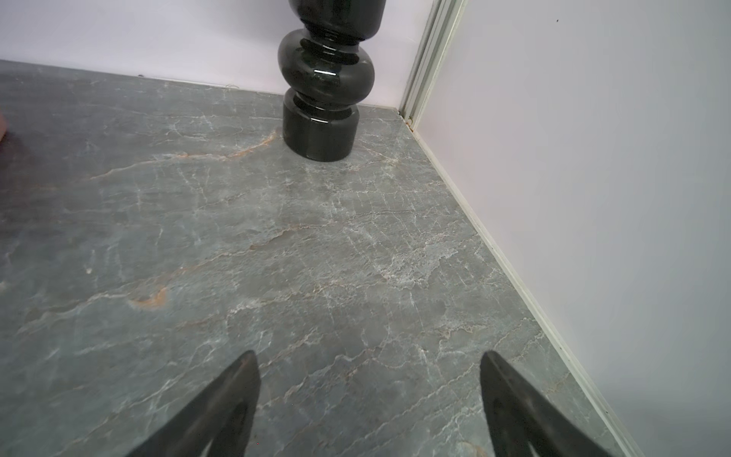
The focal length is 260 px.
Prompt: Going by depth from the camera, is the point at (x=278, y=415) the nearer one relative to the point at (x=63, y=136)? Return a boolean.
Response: true

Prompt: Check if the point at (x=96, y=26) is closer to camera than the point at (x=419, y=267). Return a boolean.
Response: false

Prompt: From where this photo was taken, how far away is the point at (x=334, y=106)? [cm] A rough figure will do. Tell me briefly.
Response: Approximately 28 cm.

